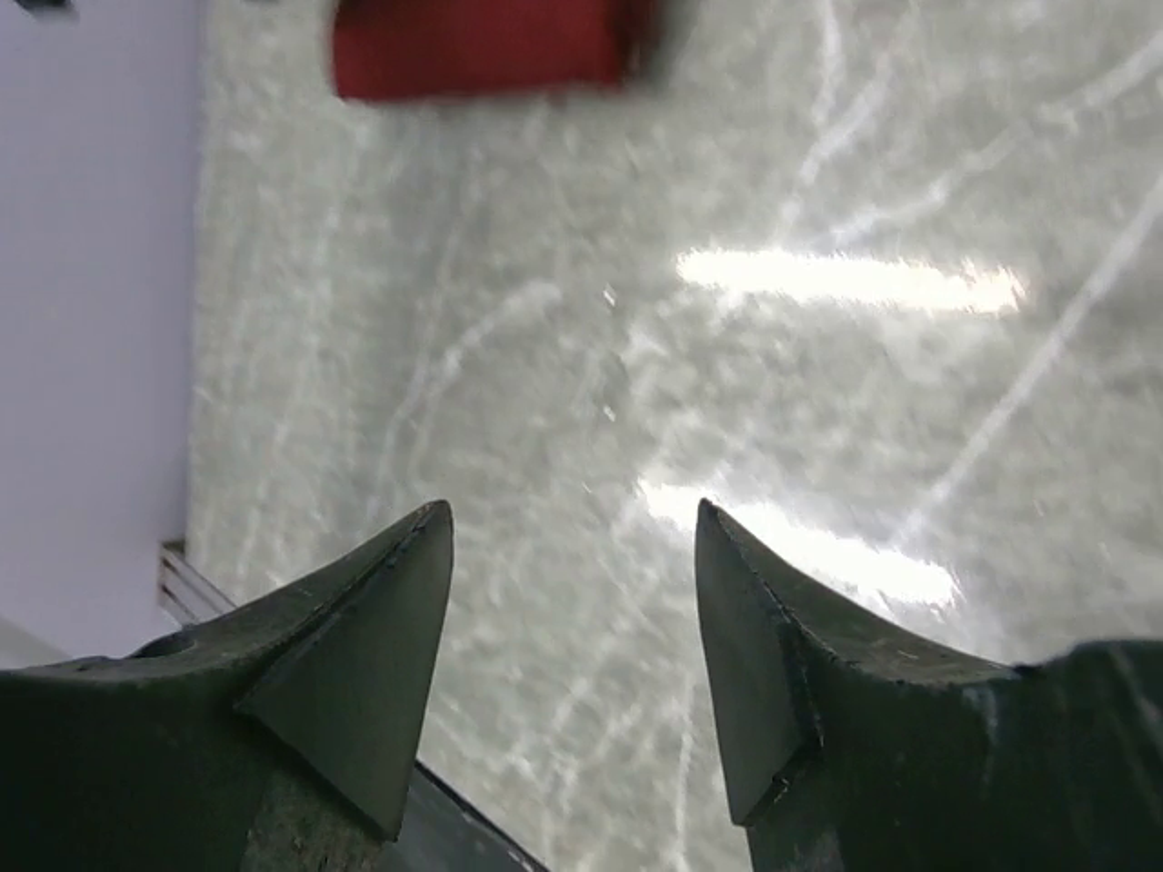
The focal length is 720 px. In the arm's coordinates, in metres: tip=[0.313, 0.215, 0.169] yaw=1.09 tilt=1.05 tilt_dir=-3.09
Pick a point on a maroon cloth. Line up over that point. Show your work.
Maroon cloth: pixel (397, 49)
Spot straight below the gripper: (865, 473)
Offset right in the picture ≈ -0.252 m
Offset up in the picture ≈ 0.227 m
Picture right, in the arm's axes = (cos(yaw), sin(yaw)) = (cos(1.09), sin(1.09)) = (0.462, 0.887)
Picture up, in the arm's axes = (-sin(yaw), cos(yaw)) = (-0.887, 0.462)
Move = offset right × picture right + offset up × picture up = -0.252 × (0.462, 0.887) + 0.227 × (-0.887, 0.462) = (-0.318, -0.119) m
Target = tip + move = (0.313, 0.215) + (-0.318, -0.119) = (-0.005, 0.096) m
Length of the move = √((-0.318)² + (-0.119)²) = 0.340 m
Lined up before moving (within 0.02 m)? 0.340 ≥ 0.02, so no
